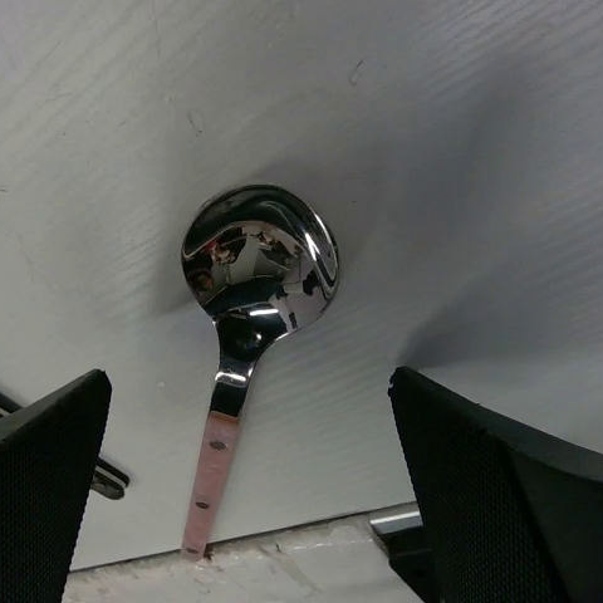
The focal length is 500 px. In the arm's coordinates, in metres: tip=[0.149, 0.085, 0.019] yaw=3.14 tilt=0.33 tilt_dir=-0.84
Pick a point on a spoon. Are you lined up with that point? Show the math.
Spoon: pixel (259, 251)
Spot straight below the gripper: (253, 364)
Offset right in the image ≈ 0.002 m
Offset up in the image ≈ 0.039 m
Image right, in the arm's axes = (cos(yaw), sin(yaw)) = (cos(3.14), sin(3.14)) = (-1.000, 0.002)
Image up, in the arm's axes = (-sin(yaw), cos(yaw)) = (-0.002, -1.000)
Move = offset right × image right + offset up × image up = 0.002 × (-1.000, 0.002) + 0.039 × (-0.002, -1.000) = (-0.002, -0.039) m
Target = tip + move = (0.149, 0.085) + (-0.002, -0.039) = (0.147, 0.046) m
Length of the move = √((-0.002)² + (-0.039)²) = 0.039 m
Lined up (within 0.02 m)? 0.039 ≥ 0.02, so no
